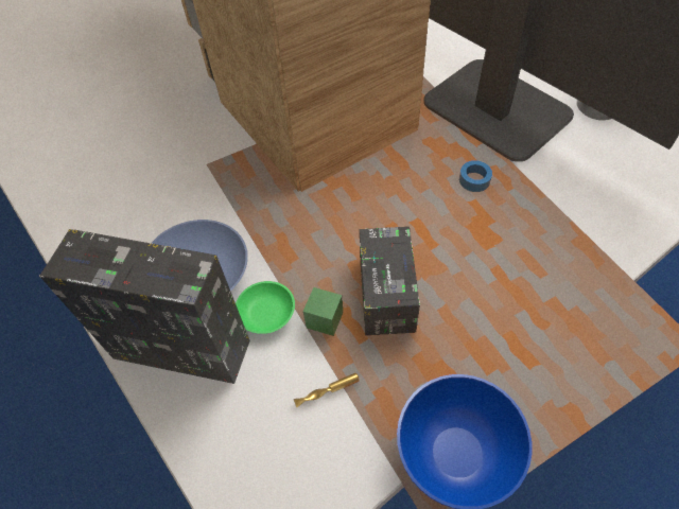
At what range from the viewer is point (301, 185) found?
884 mm

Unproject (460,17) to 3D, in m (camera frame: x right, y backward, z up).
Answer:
(0.197, -0.917, 0.383)

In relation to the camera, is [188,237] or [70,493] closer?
[188,237]

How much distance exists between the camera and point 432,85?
1026 millimetres

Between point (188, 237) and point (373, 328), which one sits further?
point (188, 237)

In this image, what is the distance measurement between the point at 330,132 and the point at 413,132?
185 mm

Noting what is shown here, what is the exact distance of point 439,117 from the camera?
38.52 inches

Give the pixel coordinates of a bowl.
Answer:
(265,306)

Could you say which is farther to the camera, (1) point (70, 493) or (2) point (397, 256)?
(1) point (70, 493)

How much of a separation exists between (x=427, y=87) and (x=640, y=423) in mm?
918

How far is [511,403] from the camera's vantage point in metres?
0.629

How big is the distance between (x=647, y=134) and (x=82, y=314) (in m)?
0.769

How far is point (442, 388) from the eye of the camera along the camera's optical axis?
662 mm

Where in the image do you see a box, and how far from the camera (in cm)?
(388, 281), 70.9 cm

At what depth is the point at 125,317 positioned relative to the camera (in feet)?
2.047

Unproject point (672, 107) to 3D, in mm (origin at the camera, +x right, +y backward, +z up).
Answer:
(441, -738, 195)

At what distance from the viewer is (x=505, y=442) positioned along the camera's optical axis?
643 mm

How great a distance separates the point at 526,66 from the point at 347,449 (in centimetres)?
62.7

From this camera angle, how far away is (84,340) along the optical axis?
1.486 meters
